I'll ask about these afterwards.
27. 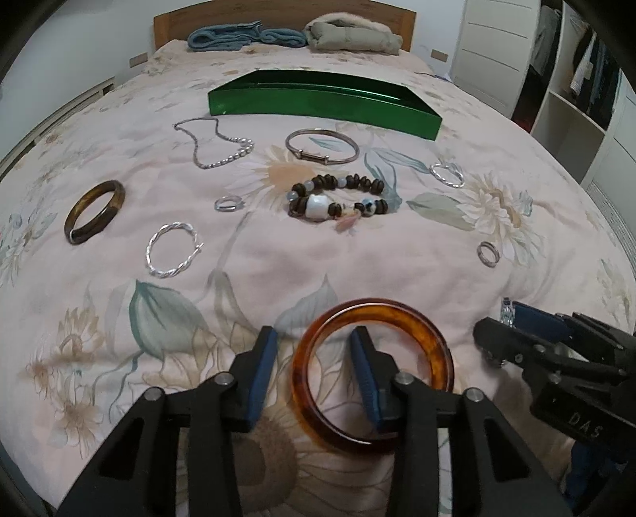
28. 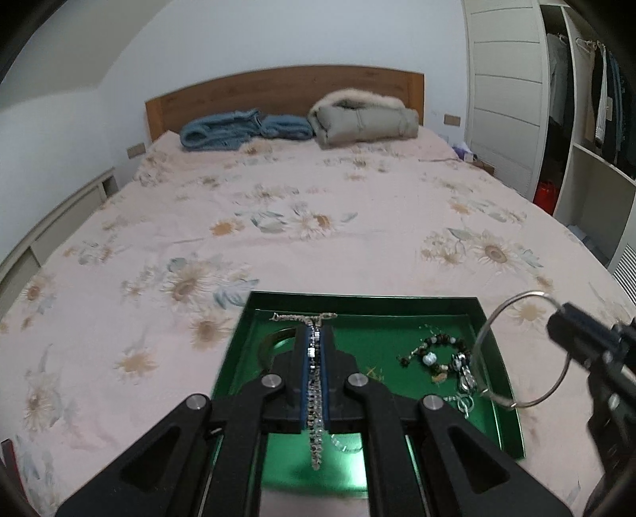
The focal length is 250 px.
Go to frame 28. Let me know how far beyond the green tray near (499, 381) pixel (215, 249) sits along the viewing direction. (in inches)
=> Roughly 9.9 inches.
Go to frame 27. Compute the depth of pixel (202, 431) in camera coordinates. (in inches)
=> Roughly 1.9 inches.
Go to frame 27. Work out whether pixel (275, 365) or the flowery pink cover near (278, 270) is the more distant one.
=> The flowery pink cover near (278, 270).
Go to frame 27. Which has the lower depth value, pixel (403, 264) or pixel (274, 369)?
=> Pixel (274, 369).
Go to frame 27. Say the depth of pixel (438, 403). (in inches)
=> Roughly 2.6 inches.
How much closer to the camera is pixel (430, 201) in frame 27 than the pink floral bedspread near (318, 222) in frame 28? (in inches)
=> 12.4 inches.
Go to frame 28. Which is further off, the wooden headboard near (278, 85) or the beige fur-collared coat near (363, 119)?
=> The wooden headboard.
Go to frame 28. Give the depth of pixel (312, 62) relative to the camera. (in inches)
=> Roughly 43.8 inches.
